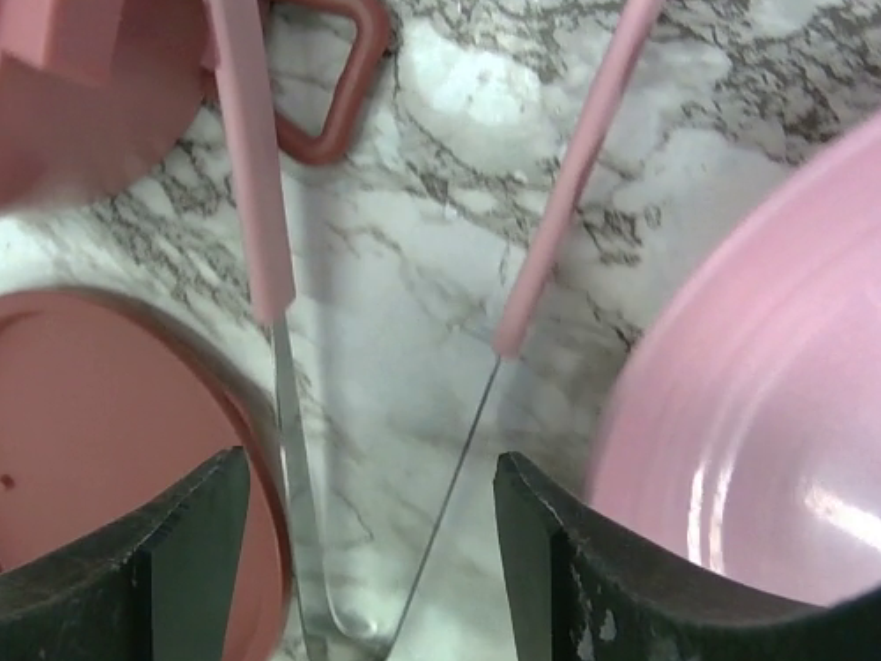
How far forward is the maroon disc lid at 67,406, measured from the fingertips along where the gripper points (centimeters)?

5.2 cm

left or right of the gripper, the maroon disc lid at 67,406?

left

